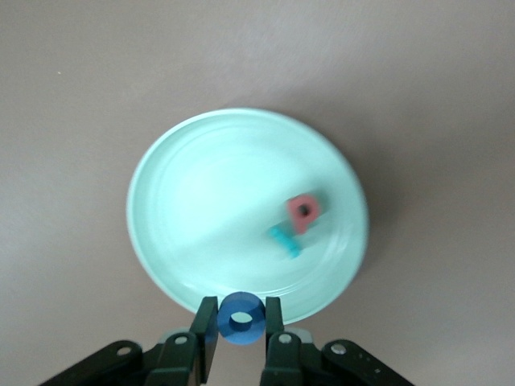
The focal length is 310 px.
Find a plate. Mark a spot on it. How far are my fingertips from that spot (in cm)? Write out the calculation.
Where the fingertips would meet: at (240, 314), depth: about 16.4 cm
Plate: at (215, 182), depth: about 26.5 cm
Ahead = object depth - fingertip depth = 26.5 - 16.4 = 10.1 cm
Right of the fingertips: about -2.8 cm
Down from the fingertips: about -7.4 cm
Straight-line distance = sqrt(ahead^2 + right^2 + down^2) = sqrt(10.1^2 + (-2.8)^2 + (-7.4)^2) = 12.8 cm
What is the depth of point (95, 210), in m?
0.295
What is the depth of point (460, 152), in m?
0.240
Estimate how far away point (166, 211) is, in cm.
27.4
